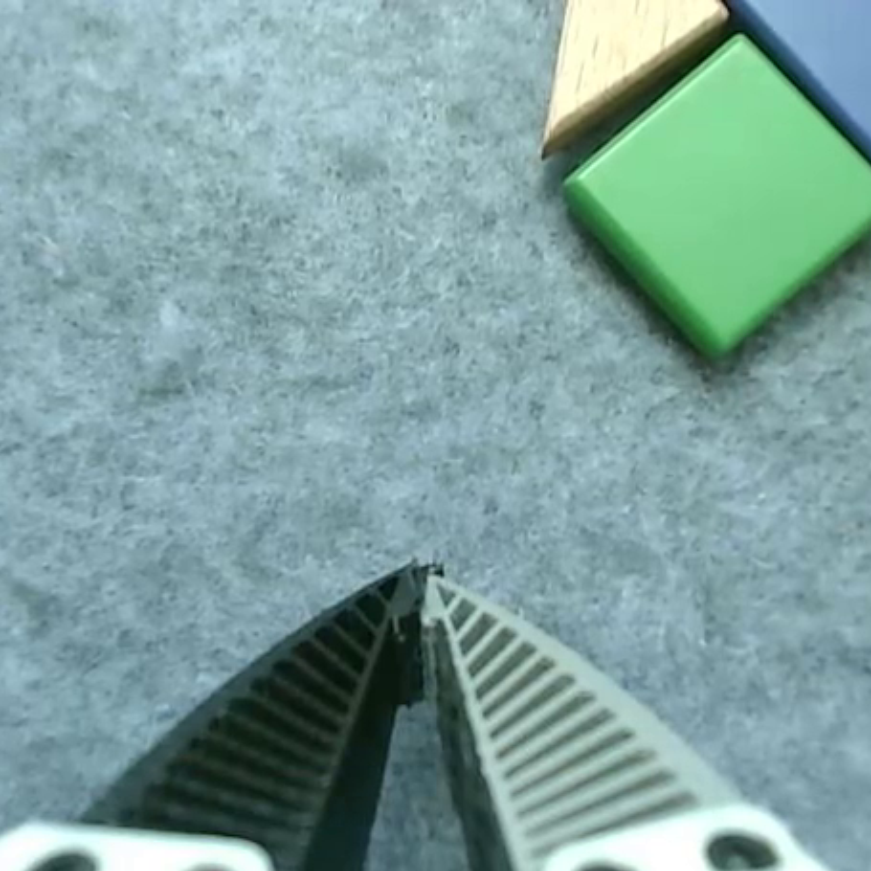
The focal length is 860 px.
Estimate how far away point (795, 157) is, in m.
0.127
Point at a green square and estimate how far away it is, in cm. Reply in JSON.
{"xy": [728, 196], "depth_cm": 12.7}
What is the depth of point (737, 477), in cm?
13.2
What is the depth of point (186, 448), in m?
0.137
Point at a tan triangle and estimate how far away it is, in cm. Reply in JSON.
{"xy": [617, 43], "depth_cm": 12.9}
